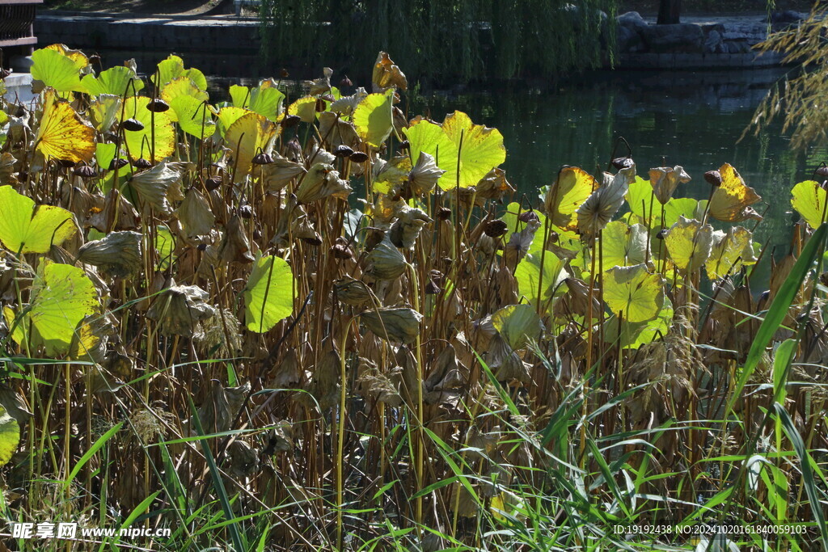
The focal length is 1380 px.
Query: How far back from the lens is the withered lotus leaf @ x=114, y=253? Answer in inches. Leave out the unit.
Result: 189.1
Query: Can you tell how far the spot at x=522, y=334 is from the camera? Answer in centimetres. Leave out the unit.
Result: 485.7
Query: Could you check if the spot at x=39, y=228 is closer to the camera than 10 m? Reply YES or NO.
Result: YES
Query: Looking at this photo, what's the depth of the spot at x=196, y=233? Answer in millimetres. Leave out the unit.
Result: 5080
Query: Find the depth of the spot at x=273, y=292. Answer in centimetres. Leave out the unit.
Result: 492.3
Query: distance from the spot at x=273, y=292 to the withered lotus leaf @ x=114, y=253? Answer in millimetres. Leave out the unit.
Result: 573
